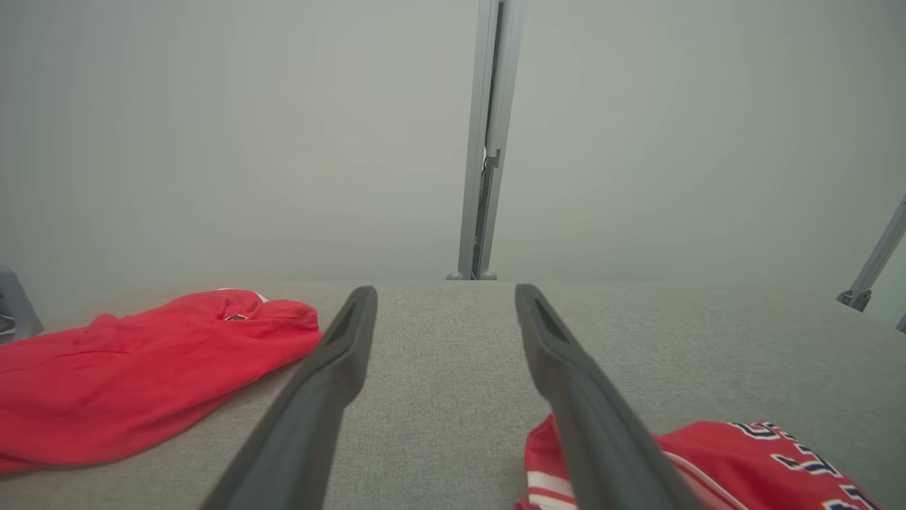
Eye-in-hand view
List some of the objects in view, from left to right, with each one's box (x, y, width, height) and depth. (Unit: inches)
- red jersey: [0, 289, 322, 183]; 8.4 in
- metal frame post: [447, 0, 52, 280]; 22.3 in
- red jersey: [517, 415, 362, 95]; 7.2 in

